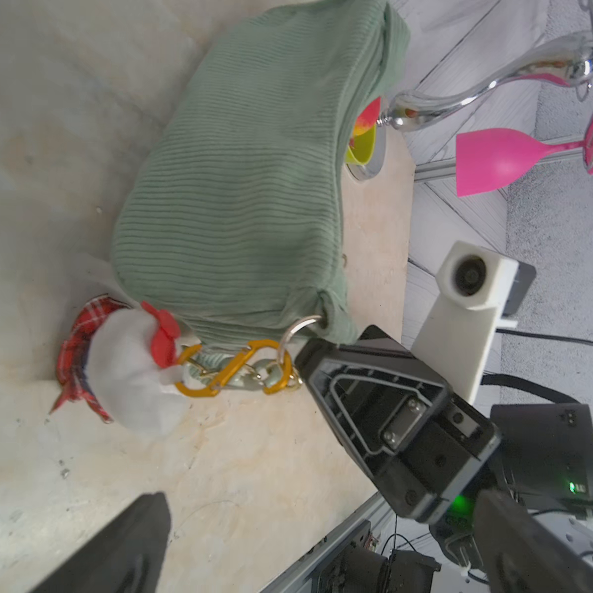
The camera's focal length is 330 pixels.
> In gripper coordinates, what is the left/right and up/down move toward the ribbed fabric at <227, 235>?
left 0.04 metres; up 0.05 metres
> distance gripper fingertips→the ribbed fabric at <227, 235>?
about 0.12 metres
